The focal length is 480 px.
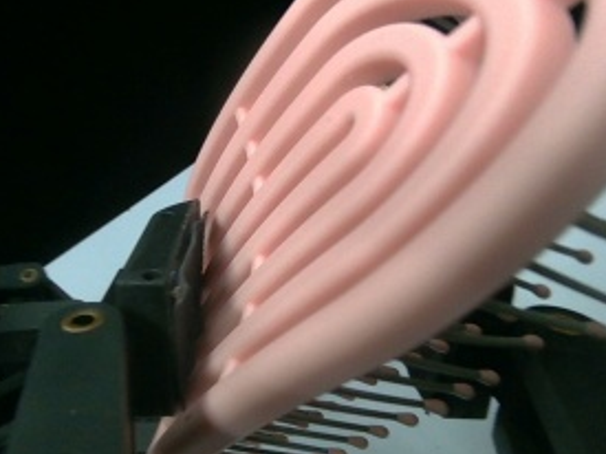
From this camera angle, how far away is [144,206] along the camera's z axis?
0.447 metres

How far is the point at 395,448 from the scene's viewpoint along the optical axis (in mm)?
240

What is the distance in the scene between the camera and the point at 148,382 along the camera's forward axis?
0.078 m

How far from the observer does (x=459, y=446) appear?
234 mm

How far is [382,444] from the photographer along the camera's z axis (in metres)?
0.242

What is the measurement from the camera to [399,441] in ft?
0.792

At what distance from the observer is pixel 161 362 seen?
77 millimetres

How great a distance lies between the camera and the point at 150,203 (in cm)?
44.6
